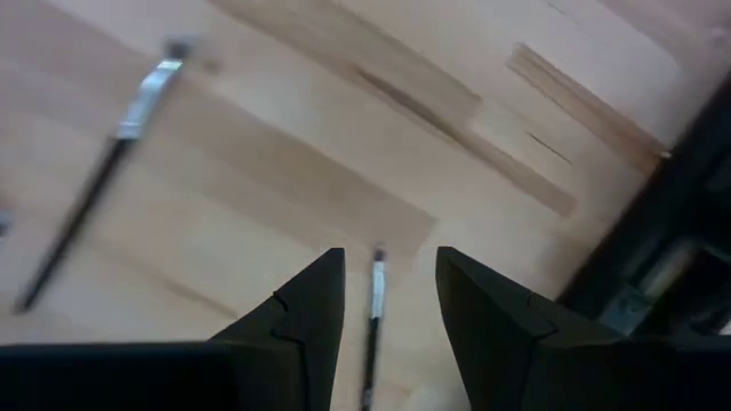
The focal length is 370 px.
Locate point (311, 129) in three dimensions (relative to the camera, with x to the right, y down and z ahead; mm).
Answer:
(-23, -32, 165)

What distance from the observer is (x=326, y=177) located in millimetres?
172

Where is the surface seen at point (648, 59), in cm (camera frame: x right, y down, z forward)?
(12.6, -6.2, 16.2)

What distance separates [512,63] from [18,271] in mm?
250

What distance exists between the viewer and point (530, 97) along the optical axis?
0.541 feet

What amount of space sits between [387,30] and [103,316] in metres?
0.20

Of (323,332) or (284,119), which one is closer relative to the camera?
(323,332)

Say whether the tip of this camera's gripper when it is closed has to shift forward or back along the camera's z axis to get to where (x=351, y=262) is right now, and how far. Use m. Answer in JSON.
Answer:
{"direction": "forward", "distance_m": 0.075}

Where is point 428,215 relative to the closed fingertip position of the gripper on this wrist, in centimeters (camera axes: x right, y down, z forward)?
(2.1, -1.2, 7.0)

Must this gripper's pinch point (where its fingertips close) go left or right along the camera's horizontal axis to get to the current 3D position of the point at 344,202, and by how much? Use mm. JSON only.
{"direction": "left", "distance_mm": 20}

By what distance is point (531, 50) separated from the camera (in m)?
0.16

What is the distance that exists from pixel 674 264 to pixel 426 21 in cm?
16.0

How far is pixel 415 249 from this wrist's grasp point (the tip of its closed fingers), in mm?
77

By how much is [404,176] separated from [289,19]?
3.27 inches

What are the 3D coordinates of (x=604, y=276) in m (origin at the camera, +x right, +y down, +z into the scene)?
(0.118, 0.037, 0.180)

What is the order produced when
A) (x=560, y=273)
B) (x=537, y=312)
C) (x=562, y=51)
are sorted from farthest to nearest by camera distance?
(x=560, y=273) > (x=562, y=51) > (x=537, y=312)

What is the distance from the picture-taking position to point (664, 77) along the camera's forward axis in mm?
164

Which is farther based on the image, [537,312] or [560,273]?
[560,273]

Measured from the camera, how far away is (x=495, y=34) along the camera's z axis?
0.16 metres

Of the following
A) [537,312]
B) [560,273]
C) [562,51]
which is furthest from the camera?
[560,273]

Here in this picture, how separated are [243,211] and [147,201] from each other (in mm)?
44

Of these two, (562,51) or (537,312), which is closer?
(537,312)

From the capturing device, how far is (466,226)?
18.2cm

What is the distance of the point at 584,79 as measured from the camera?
163 mm

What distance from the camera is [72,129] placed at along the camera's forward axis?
160 mm

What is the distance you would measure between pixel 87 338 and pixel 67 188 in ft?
0.26

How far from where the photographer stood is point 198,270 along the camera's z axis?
18.2 centimetres
